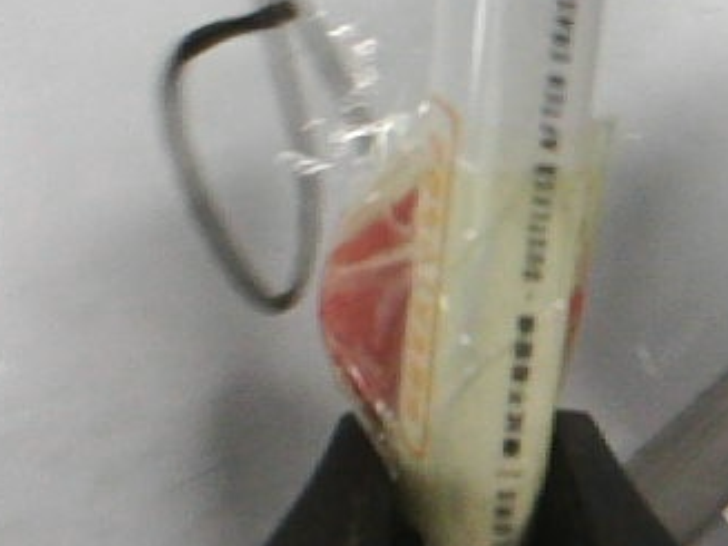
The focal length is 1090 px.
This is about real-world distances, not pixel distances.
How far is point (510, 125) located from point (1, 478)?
8.3 cm

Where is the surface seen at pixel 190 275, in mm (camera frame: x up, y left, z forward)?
(0, 24, 157)

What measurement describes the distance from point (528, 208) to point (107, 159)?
0.073 m

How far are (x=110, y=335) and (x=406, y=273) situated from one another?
0.052m

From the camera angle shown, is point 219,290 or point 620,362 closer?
point 219,290

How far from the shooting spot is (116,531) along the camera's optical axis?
0.151 meters

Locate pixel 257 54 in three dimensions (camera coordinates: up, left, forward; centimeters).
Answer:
(3.2, 1.6, 16.3)

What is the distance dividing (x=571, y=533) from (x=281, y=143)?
9.0 centimetres

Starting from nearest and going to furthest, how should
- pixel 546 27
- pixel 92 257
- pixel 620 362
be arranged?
pixel 546 27 → pixel 92 257 → pixel 620 362

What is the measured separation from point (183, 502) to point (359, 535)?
0.073 metres

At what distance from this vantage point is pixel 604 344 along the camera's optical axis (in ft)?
0.678

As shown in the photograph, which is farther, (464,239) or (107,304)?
(107,304)

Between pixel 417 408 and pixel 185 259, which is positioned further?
pixel 185 259

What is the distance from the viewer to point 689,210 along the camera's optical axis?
0.731 ft

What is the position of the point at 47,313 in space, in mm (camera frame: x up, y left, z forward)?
(-5, 40, 145)

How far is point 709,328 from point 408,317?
13.8 cm

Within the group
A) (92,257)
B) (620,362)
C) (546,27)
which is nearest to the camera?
(546,27)

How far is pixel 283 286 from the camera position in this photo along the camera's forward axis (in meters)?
0.166

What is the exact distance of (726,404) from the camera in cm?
22.6

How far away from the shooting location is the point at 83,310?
148mm

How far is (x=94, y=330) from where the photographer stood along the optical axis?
0.149 meters

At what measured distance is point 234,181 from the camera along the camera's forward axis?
0.161 metres

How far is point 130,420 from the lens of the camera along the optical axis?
0.152 metres
